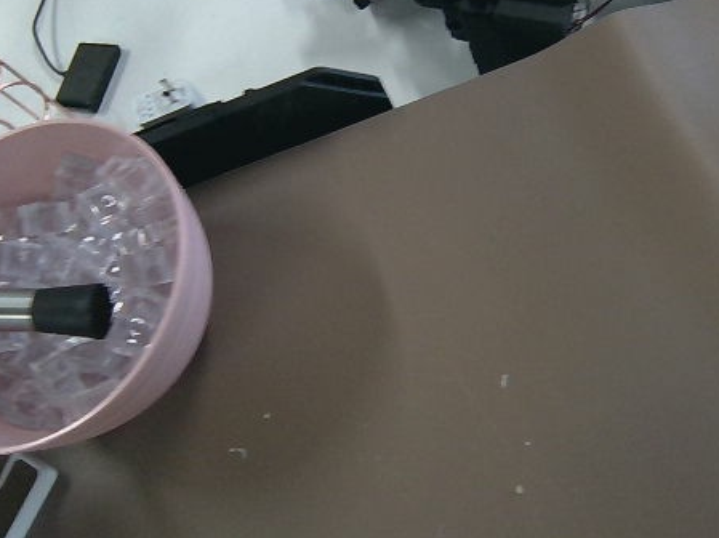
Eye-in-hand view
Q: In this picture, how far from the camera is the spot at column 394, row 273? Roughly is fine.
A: 47 cm
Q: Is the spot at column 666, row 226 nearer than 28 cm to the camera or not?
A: No
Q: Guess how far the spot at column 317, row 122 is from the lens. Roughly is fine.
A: 51 cm
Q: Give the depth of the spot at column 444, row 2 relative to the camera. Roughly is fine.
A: 54 cm
